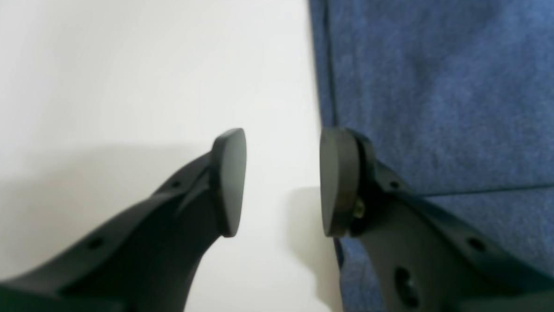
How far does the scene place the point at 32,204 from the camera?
213mm

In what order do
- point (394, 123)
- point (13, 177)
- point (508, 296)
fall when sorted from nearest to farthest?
point (508, 296)
point (394, 123)
point (13, 177)

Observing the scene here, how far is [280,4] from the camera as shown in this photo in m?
0.175

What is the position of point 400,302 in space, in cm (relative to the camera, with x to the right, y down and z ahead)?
(3.6, 4.2, 7.1)

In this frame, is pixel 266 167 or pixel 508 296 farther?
pixel 266 167

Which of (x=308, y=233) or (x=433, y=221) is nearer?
(x=433, y=221)

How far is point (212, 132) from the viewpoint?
0.188 m

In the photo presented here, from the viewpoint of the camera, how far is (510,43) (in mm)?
157

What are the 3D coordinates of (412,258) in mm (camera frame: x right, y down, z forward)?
(37, 28, 66)

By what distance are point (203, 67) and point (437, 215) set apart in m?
0.174

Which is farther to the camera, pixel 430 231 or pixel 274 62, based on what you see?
pixel 274 62

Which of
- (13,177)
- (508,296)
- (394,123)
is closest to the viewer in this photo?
(508,296)

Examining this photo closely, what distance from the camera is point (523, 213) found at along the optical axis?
16.2cm

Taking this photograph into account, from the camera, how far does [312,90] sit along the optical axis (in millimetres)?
176

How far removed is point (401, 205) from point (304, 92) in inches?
4.83

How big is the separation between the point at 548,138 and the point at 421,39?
107mm

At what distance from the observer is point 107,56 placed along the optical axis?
0.196m

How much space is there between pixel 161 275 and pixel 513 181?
21.3 centimetres

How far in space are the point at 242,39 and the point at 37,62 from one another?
164 mm

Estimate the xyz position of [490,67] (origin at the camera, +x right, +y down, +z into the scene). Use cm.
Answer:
(14.1, -5.8, 16.0)

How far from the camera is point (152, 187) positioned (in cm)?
19.7

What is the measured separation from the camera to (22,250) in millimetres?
217
